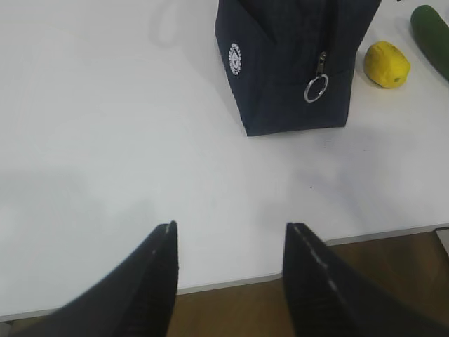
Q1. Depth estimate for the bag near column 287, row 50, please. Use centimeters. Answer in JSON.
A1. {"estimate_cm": 31}

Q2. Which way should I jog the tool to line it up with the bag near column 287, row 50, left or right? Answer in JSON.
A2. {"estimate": "right"}

